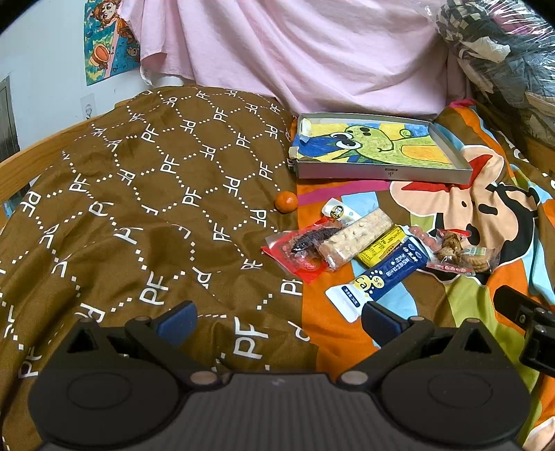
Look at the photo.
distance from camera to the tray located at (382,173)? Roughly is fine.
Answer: The tray located at (382,173) sits about 42 centimetres away.
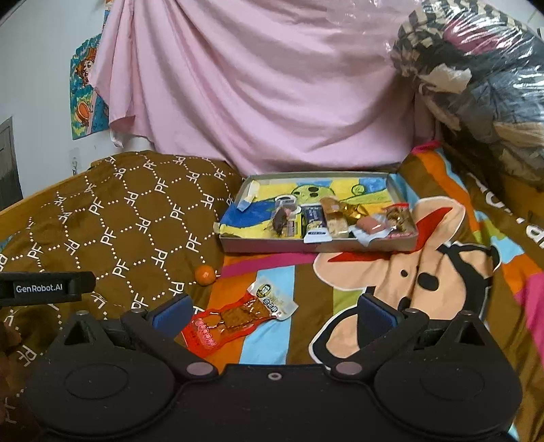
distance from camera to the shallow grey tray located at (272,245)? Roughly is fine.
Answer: The shallow grey tray located at (272,245) sits about 44 centimetres away.
